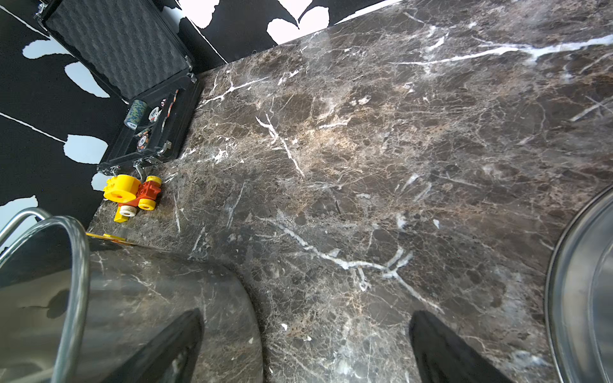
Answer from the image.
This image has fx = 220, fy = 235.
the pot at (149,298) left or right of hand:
Left
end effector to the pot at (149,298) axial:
52mm
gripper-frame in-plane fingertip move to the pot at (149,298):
Left by 120mm, down by 52mm
